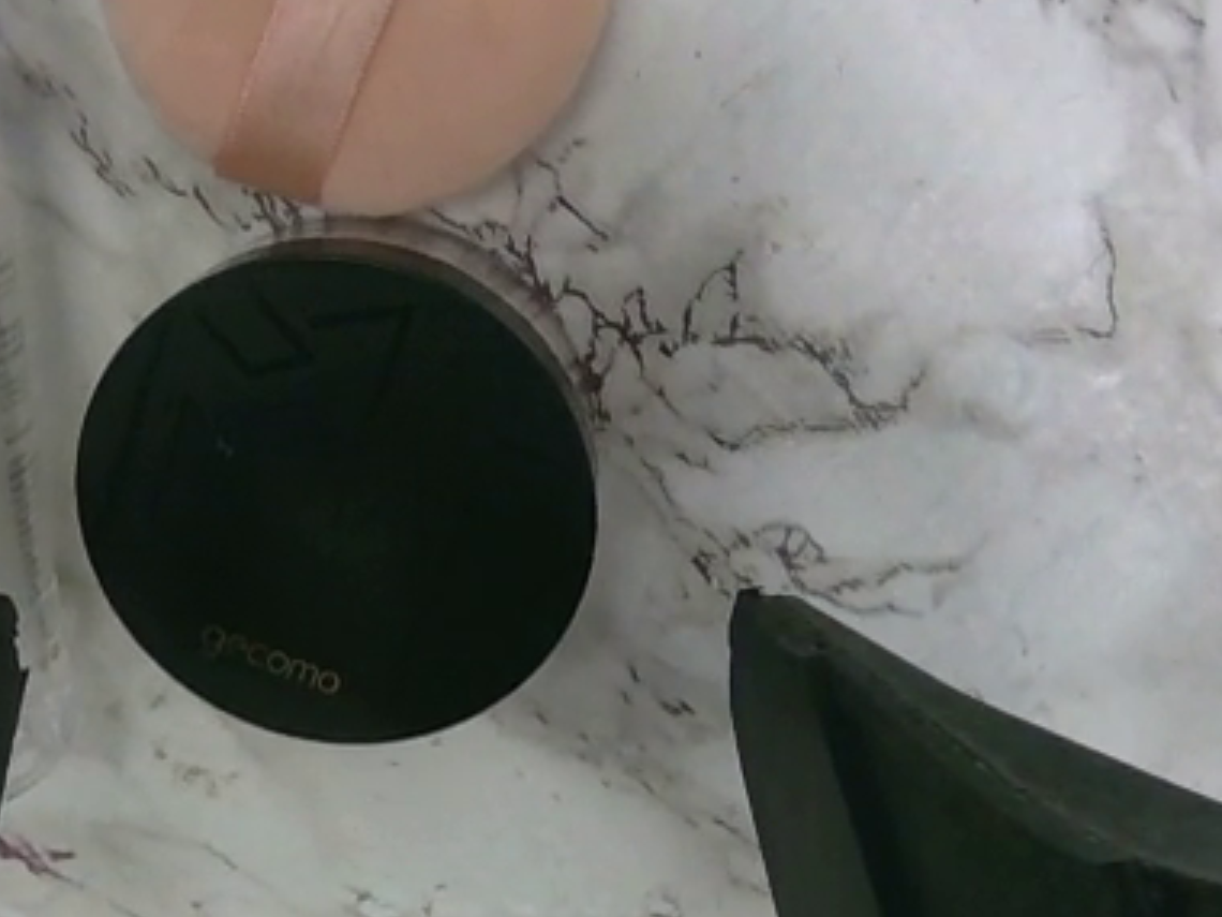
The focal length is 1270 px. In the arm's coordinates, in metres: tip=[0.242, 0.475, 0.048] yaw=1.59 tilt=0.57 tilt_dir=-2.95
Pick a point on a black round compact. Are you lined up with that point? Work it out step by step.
Black round compact: pixel (336, 471)
Going straight down, the gripper lands at: (381, 620)
Offset right in the image ≈ -0.005 m
Offset up in the image ≈ 0.018 m
Image right, in the arm's axes = (cos(yaw), sin(yaw)) = (cos(1.59), sin(1.59)) = (-0.019, 1.000)
Image up, in the arm's axes = (-sin(yaw), cos(yaw)) = (-1.000, -0.019)
Move = offset right × image right + offset up × image up = -0.005 × (-0.019, 1.000) + 0.018 × (-1.000, -0.019) = (-0.018, -0.005) m
Goal = tip + move = (0.242, 0.475) + (-0.018, -0.005) = (0.224, 0.470) m
Distance to move = √((-0.018)² + (-0.005)²) = 0.019 m
Lined up (within 0.02 m)? 0.019 < 0.02, so yes
